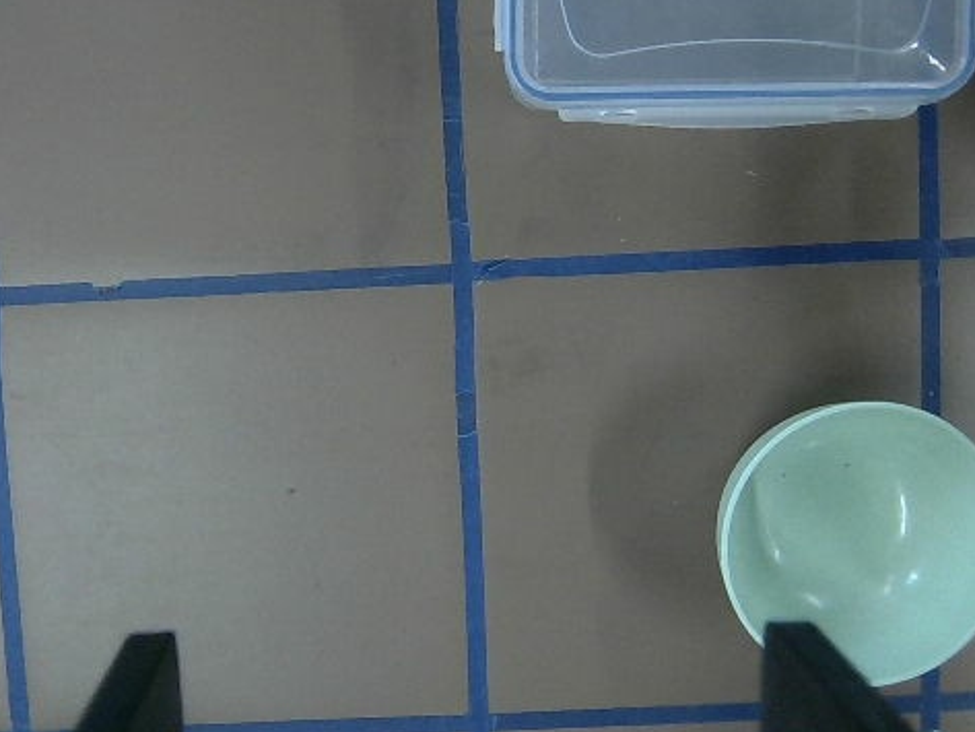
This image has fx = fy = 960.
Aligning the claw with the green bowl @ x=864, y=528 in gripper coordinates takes 22.6 centimeters right and 9.0 centimeters down.
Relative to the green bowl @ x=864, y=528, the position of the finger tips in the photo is lower.
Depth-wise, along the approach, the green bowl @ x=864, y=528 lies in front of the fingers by 32.4 centimeters.
